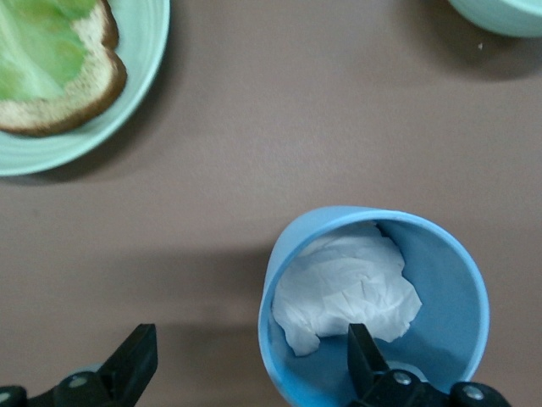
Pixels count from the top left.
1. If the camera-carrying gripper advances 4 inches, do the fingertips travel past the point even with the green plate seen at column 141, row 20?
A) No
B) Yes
B
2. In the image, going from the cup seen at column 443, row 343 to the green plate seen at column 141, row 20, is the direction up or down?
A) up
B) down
A
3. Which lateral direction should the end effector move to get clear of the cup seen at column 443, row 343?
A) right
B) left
B
